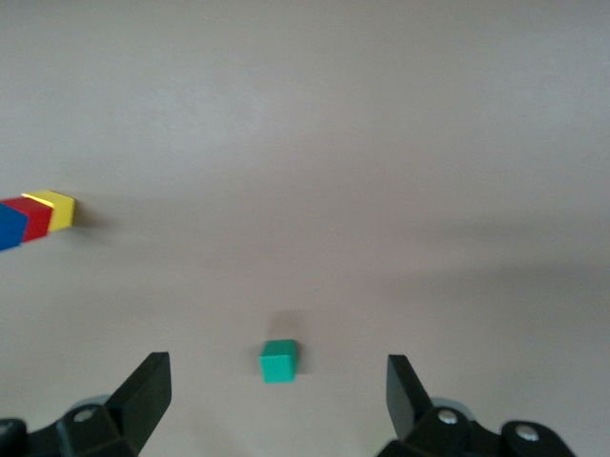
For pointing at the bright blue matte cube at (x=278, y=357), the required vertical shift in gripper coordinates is down.
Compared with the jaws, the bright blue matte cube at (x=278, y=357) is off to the left.
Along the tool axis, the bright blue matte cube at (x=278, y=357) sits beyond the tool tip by 40 cm.
